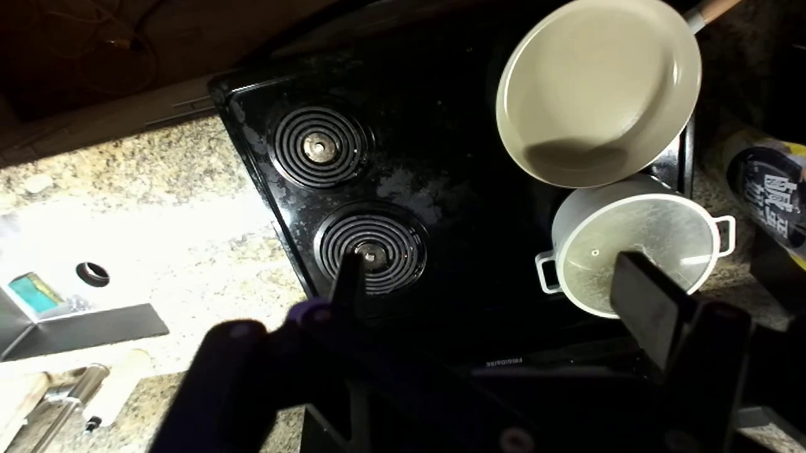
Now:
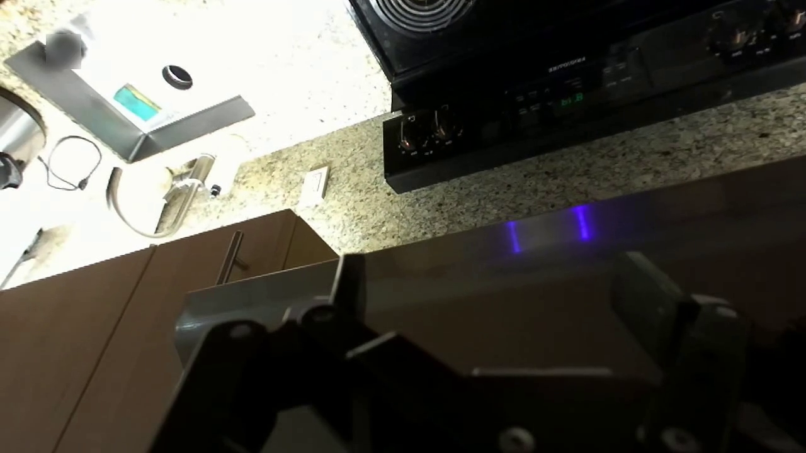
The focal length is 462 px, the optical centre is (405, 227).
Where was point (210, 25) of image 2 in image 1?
[142, 247]
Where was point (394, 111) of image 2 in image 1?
hidden
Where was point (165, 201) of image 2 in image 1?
[25, 422]
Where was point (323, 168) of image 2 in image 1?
hidden
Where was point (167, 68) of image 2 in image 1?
[85, 264]
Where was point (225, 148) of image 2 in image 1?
[124, 362]
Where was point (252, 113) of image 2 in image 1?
[165, 330]
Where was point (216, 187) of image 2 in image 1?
[96, 420]
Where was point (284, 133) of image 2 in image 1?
hidden
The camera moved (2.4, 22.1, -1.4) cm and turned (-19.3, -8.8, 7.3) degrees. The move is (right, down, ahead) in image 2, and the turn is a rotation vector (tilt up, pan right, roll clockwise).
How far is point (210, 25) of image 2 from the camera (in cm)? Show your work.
Match in image 1: (142, 247)
Lens distortion: small
With the camera's turn undone = (142, 247) rotated by (19.3, 8.8, -7.3) degrees = (218, 120)
Disparity in y = 120 - 25 = 95 px
Pixels from centre = 120 - 227 = -107 px
Depth = (focal length * move down - pixels from centre * move ahead) / disparity = (462 * 22.1 - (-107) * (-1.4)) / 95 = (10210.2 - 149.8) / 95 = 10060.4 / 95 = 105.9 cm
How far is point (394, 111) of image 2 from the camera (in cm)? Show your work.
Match in image 1: hidden, so can't triangulate
Depth ~ 104.1 cm
